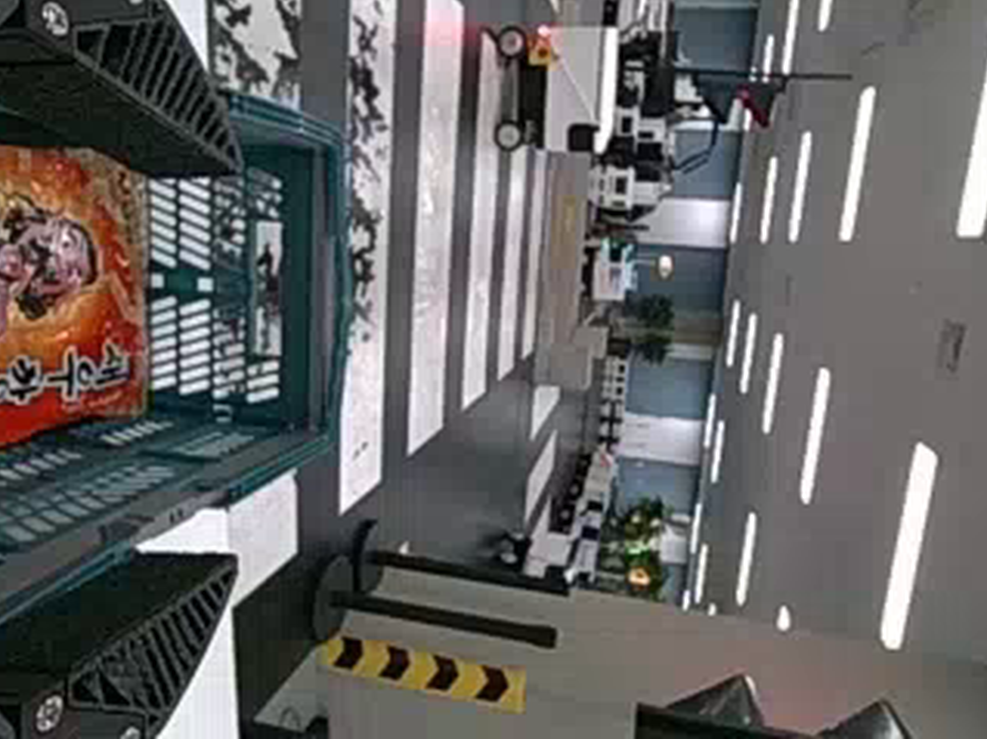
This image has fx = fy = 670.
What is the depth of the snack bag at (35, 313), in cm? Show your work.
Physical size ≈ 14.9 cm
Endpoints: (34, 148), (37, 430)
Size in the image = √((37 - 34)² + (430 - 148)²) = 282 px
Distance from the camera = focal length · physical size / size in the image = 670 · 14.9 / 282 = 35.4 cm
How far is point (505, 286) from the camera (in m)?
5.047
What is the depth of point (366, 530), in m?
2.875
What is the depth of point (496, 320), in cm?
487.0
